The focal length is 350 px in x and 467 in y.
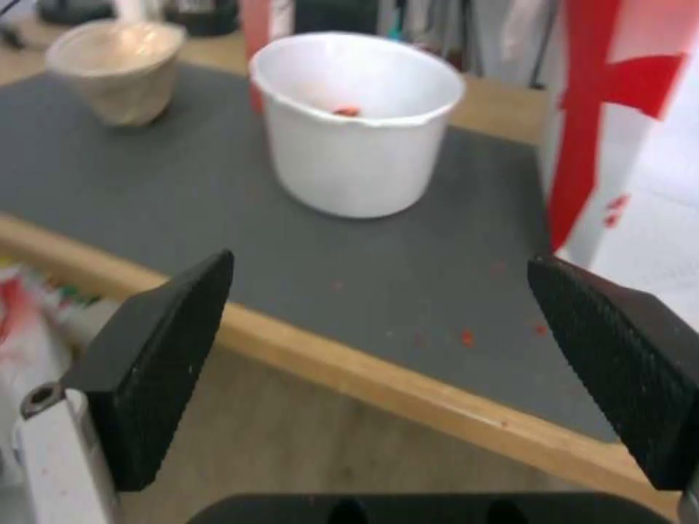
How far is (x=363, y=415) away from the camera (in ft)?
3.568

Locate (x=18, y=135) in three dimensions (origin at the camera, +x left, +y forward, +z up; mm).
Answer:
(408, 435, 115)

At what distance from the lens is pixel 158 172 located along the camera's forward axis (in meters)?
0.407

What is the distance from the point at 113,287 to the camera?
0.981 feet

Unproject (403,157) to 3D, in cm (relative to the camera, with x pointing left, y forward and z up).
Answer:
(-5.0, 33.6, 7.2)

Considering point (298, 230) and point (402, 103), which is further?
point (402, 103)

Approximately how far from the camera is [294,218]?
1.220 feet

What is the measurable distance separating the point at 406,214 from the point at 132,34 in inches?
18.90

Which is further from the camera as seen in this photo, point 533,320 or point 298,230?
point 298,230

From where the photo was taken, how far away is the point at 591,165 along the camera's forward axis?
28.0 centimetres

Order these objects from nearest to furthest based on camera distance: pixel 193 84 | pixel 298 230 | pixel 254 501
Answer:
pixel 254 501
pixel 298 230
pixel 193 84

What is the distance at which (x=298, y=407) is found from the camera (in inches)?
42.46

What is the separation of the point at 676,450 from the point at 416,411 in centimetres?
19.2

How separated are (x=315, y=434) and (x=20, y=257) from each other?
831 millimetres

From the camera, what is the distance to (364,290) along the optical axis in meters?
0.309

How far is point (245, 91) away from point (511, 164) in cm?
43.2

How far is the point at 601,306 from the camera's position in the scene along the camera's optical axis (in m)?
0.088

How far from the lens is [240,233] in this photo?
347mm

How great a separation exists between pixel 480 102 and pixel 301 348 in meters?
0.573

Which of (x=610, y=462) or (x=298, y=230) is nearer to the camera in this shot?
(x=610, y=462)

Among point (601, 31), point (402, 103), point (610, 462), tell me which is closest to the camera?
point (610, 462)

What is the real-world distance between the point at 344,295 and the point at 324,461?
2.599 feet

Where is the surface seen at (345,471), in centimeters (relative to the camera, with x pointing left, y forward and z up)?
(1.2, 97.1, -43.9)
